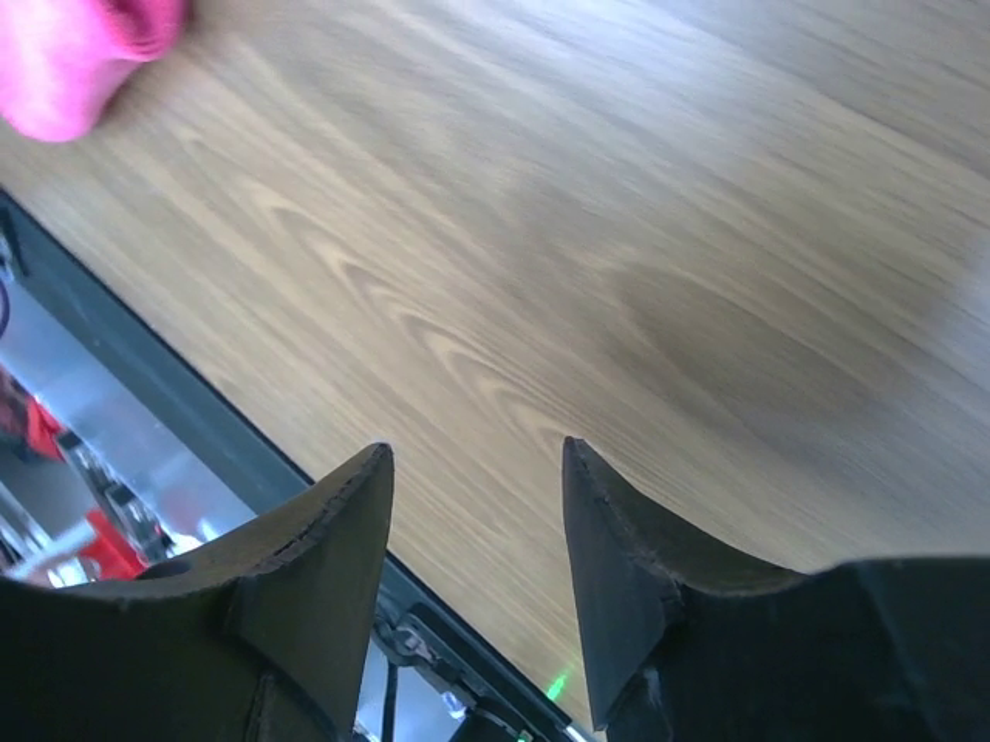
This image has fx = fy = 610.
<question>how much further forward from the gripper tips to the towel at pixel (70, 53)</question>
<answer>That'd be 117 mm.</answer>
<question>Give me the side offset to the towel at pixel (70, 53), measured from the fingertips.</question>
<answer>Should be 127 mm left.</answer>
